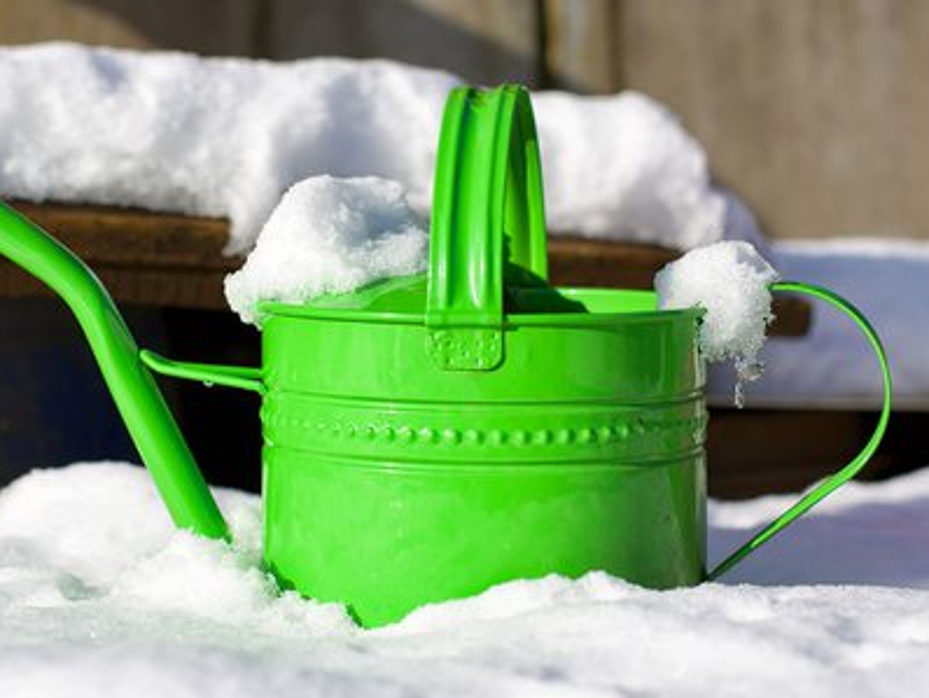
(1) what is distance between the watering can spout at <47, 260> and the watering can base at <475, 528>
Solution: 21.6 cm
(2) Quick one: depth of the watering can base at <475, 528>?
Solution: 99.9 cm
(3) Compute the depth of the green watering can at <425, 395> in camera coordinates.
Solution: 99.6 cm
